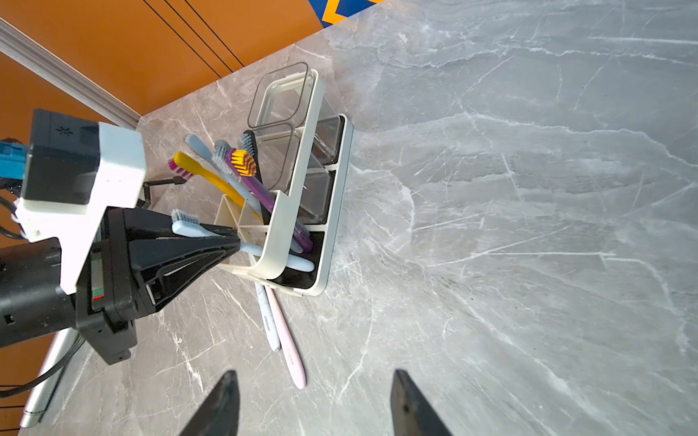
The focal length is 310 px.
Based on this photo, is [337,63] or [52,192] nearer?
[52,192]

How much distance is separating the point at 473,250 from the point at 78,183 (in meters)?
0.30

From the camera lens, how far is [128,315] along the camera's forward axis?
172mm

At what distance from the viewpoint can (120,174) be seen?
0.14 metres

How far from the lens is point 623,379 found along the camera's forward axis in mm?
241

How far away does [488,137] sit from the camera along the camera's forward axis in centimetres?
34.5

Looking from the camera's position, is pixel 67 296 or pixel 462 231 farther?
pixel 462 231

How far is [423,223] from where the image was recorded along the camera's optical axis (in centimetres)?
34.1

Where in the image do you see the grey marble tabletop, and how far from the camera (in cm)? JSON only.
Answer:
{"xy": [554, 227], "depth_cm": 29.0}

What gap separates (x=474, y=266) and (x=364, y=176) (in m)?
0.16

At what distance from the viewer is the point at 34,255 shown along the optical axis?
0.17m

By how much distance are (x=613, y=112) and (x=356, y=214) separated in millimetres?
252

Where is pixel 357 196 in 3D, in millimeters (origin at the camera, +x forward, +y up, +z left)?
(388, 25, -8)

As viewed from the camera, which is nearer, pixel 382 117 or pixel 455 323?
pixel 455 323

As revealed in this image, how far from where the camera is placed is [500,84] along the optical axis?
361mm

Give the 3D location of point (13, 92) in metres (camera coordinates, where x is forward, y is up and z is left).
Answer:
(0.590, 0.253, 0.727)

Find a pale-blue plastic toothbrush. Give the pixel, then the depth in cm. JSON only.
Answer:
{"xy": [187, 227], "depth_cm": 21.1}

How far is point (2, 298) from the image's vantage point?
15.6 centimetres

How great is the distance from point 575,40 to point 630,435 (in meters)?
0.33

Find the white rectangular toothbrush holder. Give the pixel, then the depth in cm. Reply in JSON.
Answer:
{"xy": [288, 227], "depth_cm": 28.9}
